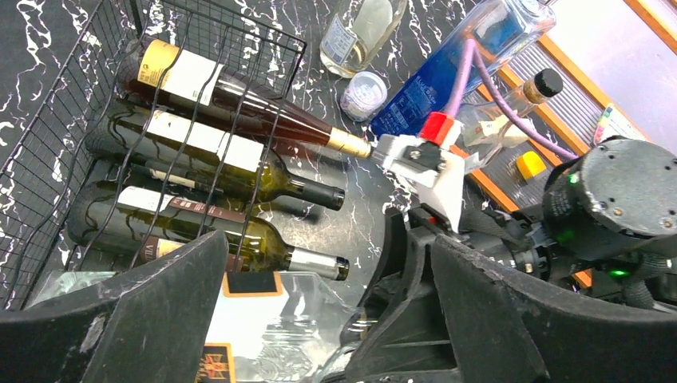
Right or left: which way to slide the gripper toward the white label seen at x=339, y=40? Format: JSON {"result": "right"}
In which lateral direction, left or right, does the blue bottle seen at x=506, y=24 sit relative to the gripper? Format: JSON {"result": "right"}
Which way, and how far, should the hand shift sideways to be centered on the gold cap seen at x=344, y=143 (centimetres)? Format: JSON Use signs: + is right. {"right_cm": 1.9}
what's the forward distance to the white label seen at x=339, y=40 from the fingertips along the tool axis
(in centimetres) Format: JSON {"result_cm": 41.9}
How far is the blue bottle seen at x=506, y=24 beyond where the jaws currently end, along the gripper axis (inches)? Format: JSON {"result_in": 10.0}
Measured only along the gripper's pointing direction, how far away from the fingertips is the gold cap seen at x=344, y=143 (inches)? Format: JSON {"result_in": 10.9}
